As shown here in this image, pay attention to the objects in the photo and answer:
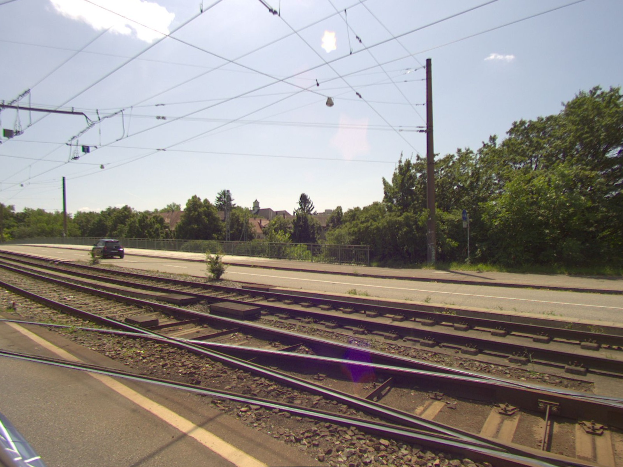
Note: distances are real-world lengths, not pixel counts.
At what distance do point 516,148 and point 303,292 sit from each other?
68.5 ft

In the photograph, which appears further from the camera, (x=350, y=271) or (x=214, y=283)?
(x=350, y=271)

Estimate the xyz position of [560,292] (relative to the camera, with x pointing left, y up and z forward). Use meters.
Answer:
(-7.68, -1.77, 12.06)

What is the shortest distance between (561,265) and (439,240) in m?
6.06

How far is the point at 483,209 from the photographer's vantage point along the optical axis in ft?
72.2

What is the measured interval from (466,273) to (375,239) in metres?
7.54

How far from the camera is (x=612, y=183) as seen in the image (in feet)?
66.2

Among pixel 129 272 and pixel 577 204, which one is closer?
pixel 129 272

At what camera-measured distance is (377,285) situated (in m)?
14.0

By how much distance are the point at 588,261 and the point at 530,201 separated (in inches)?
163

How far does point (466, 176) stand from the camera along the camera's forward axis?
23.9 meters

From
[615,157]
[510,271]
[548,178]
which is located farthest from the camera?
[615,157]

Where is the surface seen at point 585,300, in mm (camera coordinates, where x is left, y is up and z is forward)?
(-7272, -1733, 10354)

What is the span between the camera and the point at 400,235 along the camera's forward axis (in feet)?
74.2

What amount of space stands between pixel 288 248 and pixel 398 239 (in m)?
8.59

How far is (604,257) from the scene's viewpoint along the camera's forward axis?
2194cm

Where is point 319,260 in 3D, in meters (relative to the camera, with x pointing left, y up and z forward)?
(-0.55, -1.82, 26.60)

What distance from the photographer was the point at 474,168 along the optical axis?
77.2 feet

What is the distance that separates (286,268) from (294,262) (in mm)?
4253

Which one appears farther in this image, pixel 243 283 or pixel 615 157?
pixel 615 157

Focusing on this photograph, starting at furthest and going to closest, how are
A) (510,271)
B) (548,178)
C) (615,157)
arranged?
(615,157), (548,178), (510,271)

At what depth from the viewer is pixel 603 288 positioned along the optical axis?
12.5 metres

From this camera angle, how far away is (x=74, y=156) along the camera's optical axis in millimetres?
19378
